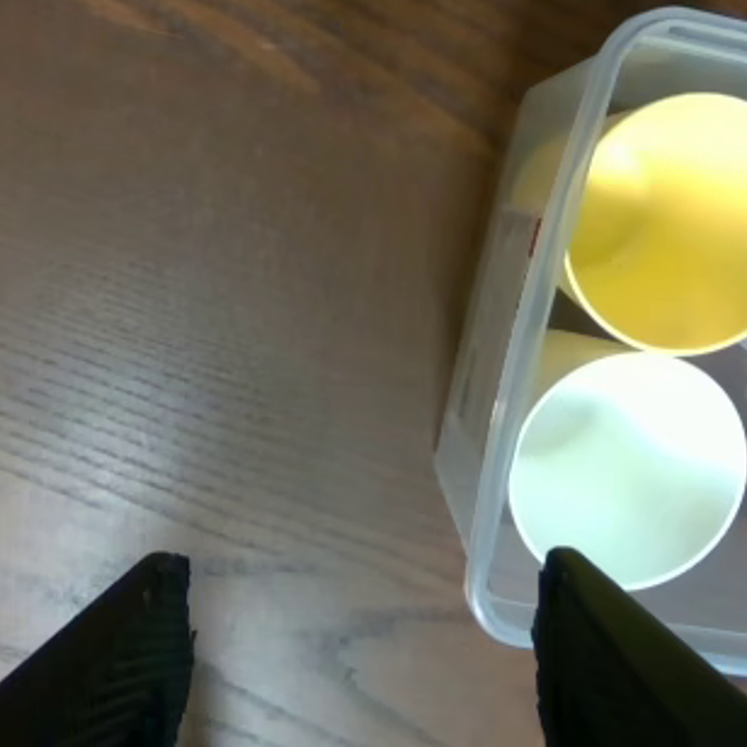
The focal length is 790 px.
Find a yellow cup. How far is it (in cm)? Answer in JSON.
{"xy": [697, 221], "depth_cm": 27.3}
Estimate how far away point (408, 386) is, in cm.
31.7
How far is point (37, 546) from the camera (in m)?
0.313
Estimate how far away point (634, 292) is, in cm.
27.7
